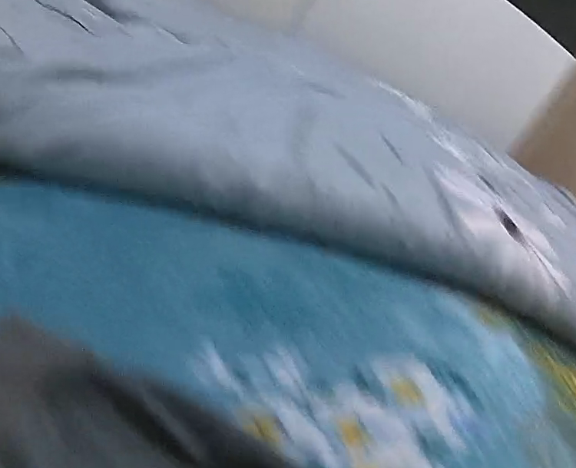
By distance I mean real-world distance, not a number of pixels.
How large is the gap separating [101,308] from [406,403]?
0.724 feet

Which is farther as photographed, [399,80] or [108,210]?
[399,80]

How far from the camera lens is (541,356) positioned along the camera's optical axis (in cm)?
48.1

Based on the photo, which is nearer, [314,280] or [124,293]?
[124,293]

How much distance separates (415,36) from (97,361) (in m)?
1.631

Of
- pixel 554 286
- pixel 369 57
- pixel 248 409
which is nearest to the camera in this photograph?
pixel 248 409

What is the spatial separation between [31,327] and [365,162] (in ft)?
1.216

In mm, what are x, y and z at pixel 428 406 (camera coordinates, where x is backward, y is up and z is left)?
(-325, -124, -107)

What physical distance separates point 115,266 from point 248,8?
136.1 centimetres

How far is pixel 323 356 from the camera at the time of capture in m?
0.321

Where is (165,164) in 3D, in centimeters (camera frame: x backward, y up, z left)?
(-37.8, 6.0, 9.8)

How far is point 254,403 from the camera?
0.263 meters

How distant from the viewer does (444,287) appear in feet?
1.594

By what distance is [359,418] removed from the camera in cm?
28.8

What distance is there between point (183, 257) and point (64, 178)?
12.6 centimetres

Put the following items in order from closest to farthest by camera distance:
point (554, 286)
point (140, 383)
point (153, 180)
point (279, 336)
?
point (140, 383) < point (279, 336) < point (153, 180) < point (554, 286)

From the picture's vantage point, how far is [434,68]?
160.9cm

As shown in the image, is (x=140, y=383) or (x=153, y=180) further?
(x=153, y=180)

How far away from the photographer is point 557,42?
5.078 feet

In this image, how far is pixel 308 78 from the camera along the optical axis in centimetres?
63.5

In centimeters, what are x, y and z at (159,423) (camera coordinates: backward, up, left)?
(-20.6, -8.8, 6.2)

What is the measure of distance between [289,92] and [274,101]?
4.9 centimetres

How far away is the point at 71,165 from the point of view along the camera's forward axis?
0.355 metres
